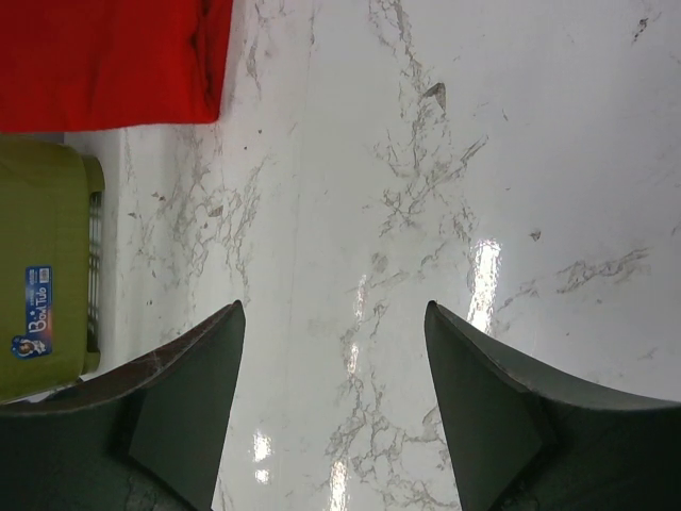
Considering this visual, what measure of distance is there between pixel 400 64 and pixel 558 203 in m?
0.128

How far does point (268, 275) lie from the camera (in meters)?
0.345

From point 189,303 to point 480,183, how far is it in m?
0.323

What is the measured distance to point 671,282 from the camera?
17.1 cm

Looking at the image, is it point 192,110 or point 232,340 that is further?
point 192,110

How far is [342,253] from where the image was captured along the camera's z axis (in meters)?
0.291

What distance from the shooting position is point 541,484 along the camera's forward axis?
0.220 ft

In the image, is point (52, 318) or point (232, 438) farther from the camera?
point (52, 318)

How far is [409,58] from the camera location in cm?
25.1

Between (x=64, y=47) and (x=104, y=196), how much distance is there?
0.268 meters

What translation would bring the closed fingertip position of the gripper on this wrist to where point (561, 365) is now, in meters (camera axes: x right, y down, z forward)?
(0.110, 0.032, 0.051)

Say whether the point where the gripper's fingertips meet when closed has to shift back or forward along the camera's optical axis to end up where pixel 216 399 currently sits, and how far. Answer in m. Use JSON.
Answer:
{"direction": "back", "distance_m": 0.033}

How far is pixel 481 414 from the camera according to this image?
93 millimetres

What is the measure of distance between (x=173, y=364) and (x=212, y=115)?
327 millimetres

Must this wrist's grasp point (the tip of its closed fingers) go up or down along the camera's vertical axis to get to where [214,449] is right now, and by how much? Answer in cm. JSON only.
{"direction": "down", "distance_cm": 3.3}

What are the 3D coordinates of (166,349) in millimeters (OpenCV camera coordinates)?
(-42, 23, 102)

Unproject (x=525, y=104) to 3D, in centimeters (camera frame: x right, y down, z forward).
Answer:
(9.4, -7.6, 20.7)

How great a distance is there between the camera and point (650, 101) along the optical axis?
17.4 centimetres

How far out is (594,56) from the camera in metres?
0.187

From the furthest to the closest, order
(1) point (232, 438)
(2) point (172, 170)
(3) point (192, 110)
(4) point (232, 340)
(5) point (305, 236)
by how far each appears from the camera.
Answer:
1. (2) point (172, 170)
2. (1) point (232, 438)
3. (3) point (192, 110)
4. (5) point (305, 236)
5. (4) point (232, 340)

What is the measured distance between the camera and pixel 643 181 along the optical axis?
177mm

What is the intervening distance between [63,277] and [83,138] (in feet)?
0.733

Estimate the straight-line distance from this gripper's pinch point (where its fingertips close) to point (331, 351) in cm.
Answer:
15.9

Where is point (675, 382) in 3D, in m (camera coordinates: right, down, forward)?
(0.140, 0.053, 0.172)

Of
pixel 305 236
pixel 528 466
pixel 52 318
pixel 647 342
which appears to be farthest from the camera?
pixel 52 318

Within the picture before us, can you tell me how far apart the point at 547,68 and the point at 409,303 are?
0.145 m
